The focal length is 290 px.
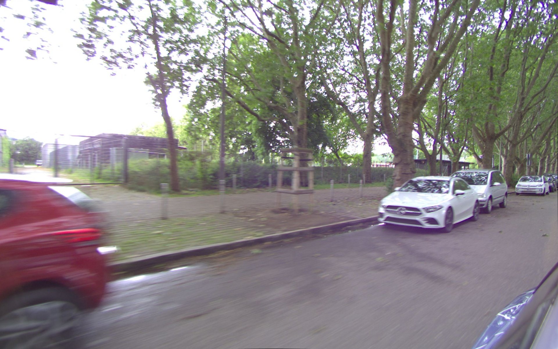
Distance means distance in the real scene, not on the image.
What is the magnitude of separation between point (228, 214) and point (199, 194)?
16.3 ft

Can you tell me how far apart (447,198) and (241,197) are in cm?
767

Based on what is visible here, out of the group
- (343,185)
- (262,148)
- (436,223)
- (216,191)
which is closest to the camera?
(436,223)

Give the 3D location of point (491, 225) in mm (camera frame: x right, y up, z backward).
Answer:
(6249, -1513, -8339)

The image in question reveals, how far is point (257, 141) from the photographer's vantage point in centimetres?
2721

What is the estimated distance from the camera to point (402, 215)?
763 centimetres

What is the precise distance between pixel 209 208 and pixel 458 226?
7.49m

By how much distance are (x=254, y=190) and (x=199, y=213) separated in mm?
7109

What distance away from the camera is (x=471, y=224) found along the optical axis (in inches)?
336

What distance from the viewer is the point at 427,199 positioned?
24.6 feet

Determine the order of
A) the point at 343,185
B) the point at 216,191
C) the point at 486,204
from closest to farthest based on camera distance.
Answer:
the point at 486,204, the point at 216,191, the point at 343,185

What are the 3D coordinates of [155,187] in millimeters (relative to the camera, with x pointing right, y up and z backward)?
(-5570, -742, -13417)

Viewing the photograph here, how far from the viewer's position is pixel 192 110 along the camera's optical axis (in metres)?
18.7

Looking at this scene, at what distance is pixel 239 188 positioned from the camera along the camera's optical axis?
16580mm

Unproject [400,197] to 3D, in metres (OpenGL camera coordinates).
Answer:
(3.51, -0.69, -8.05)

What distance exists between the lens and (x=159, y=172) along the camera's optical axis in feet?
52.3

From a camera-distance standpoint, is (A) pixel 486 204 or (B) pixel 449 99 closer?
(A) pixel 486 204

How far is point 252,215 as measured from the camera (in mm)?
8439

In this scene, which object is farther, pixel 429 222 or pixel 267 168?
pixel 267 168

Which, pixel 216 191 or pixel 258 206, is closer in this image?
pixel 258 206

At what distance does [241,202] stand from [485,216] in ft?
28.4

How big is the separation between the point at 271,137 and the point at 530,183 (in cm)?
2027

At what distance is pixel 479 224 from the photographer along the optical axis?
8455 millimetres
